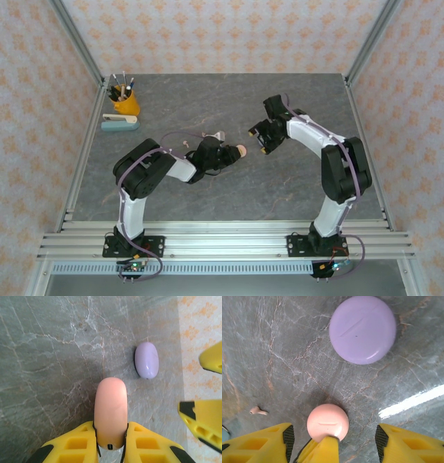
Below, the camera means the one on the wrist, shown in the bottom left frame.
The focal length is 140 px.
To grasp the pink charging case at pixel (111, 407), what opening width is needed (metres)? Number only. 0.019
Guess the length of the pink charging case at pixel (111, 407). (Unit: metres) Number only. 0.044
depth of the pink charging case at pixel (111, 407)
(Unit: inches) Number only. 3.0
